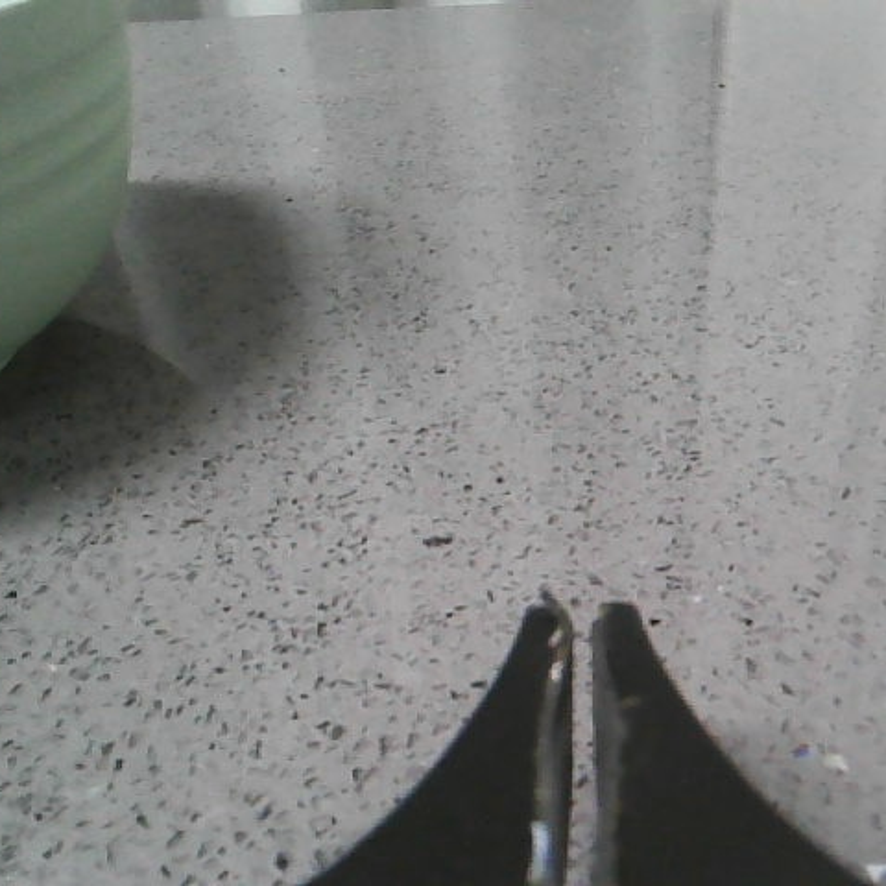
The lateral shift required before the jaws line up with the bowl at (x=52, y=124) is 10.6 cm left.
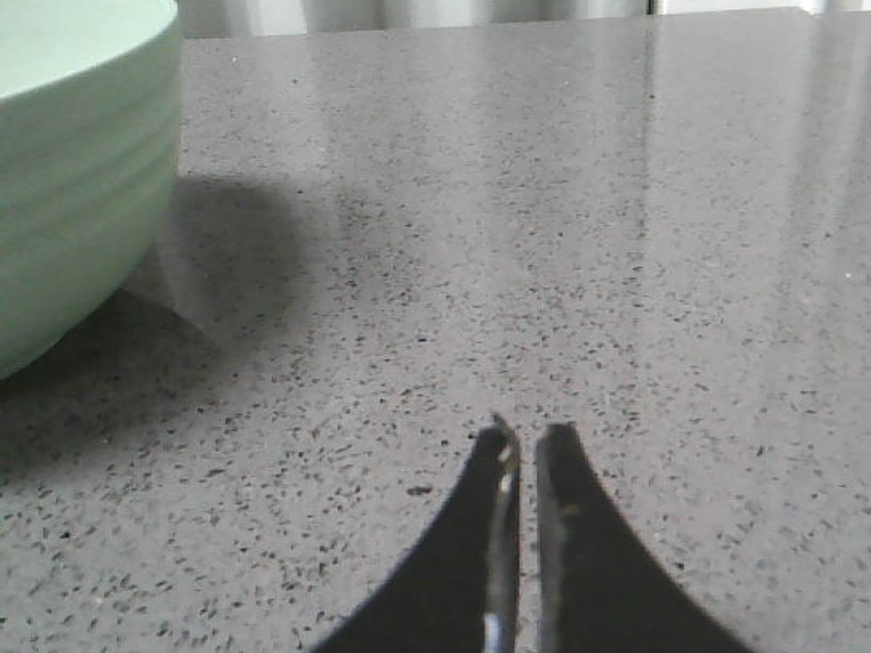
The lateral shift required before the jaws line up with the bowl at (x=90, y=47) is 15.7 cm left.
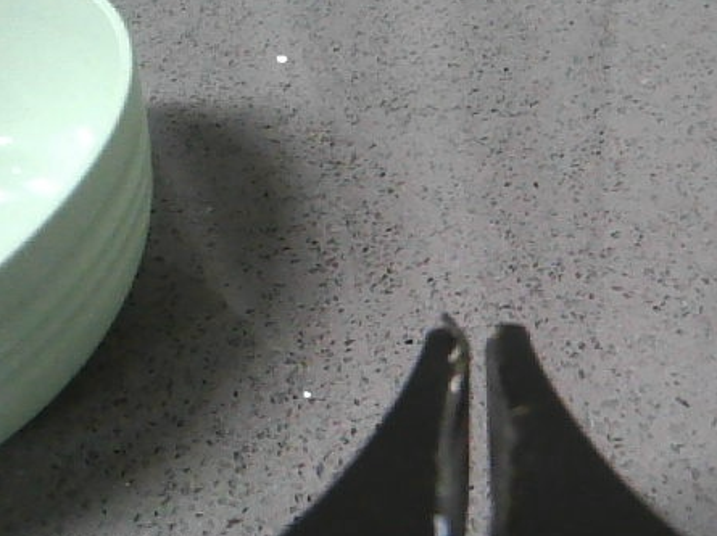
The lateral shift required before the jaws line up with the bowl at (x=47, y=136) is 15.9 cm left.
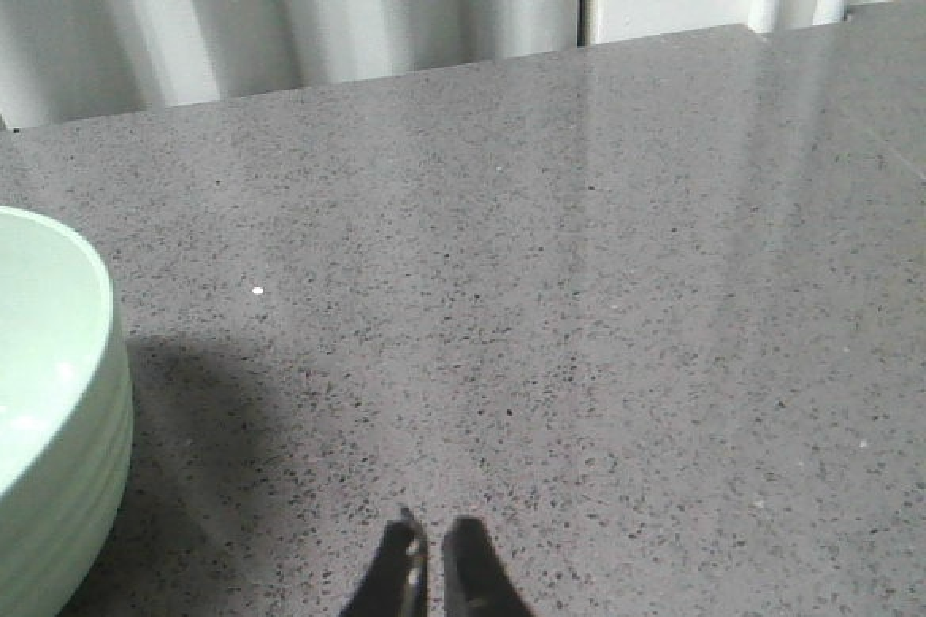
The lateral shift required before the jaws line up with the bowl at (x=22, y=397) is 15.8 cm left.
